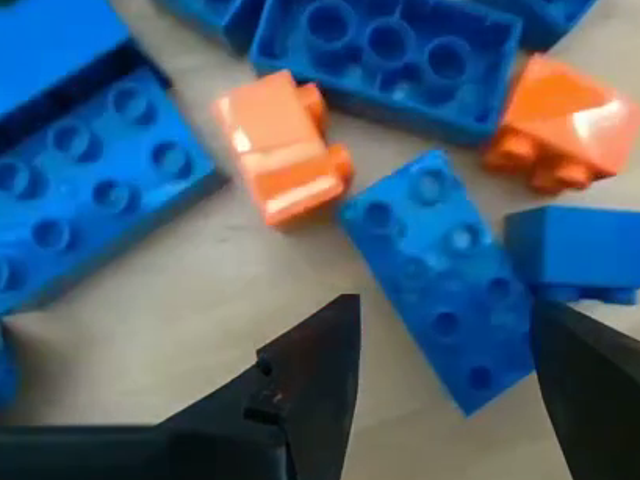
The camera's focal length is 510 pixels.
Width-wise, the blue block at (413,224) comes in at 3.1 centimeters.
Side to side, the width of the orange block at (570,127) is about 3.3 centimeters.
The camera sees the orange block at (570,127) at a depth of 12.5 centimeters.
